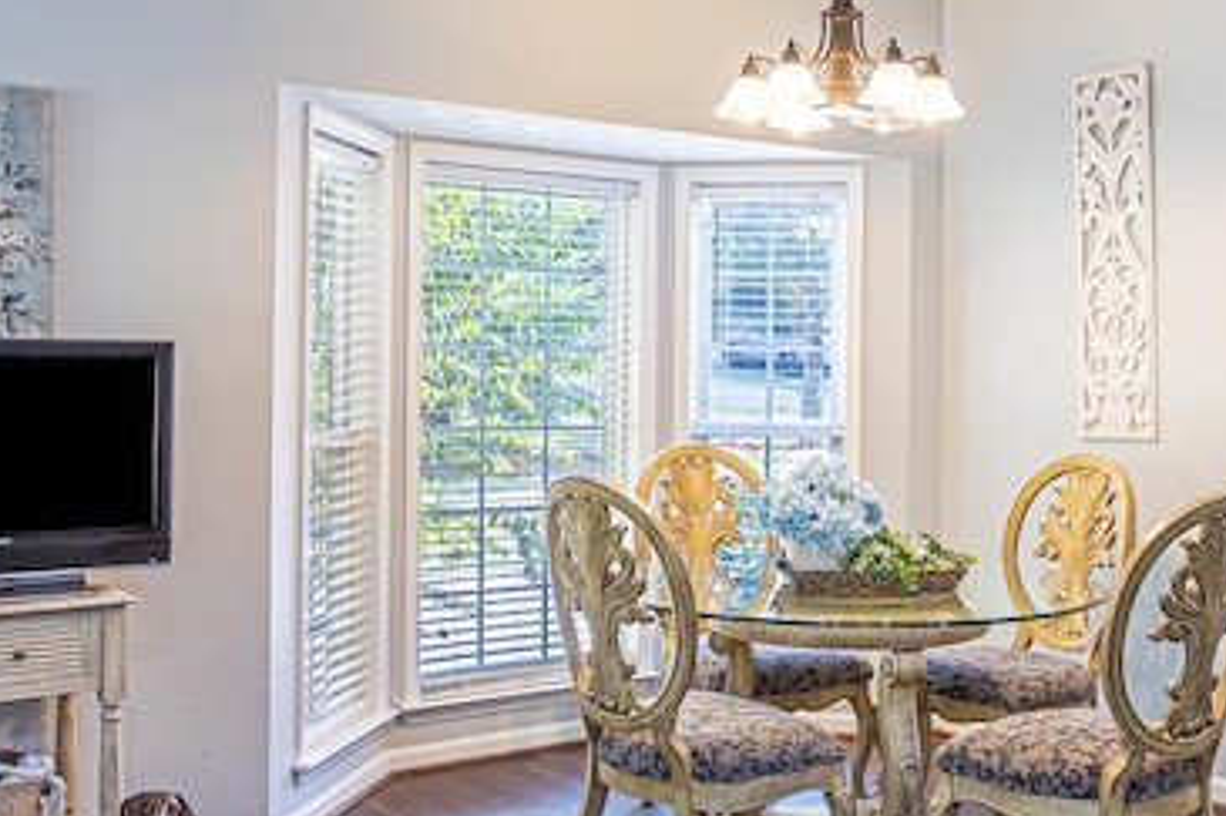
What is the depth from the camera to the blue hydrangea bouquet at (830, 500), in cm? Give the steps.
Edges: (779, 465), (859, 547)
Physical span across the view ≈ 28.5 cm
Apparent span = √((859 - 779)² + (547 - 465)²) = 115 px
Focal length ≈ 1550 px
Depth = focal length · physical span / apparent span = 1550 · 28.5 / 115 = 384.1 cm
